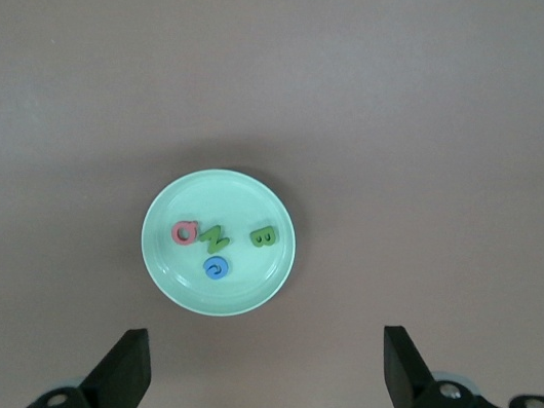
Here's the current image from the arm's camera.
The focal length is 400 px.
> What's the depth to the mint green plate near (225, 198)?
21 inches
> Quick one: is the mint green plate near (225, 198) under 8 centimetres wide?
No
